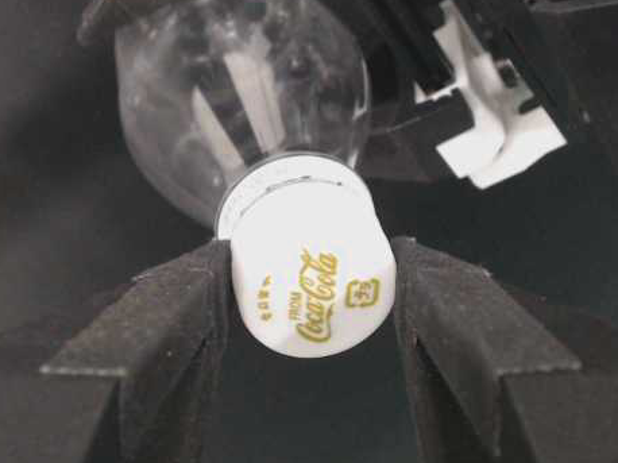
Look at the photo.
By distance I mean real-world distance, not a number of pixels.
What is the distance between the spot at pixel [485, 26] and the spot at pixel [95, 231], measured point to point?
Answer: 19.4 cm
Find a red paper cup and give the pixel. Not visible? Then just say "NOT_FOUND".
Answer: NOT_FOUND
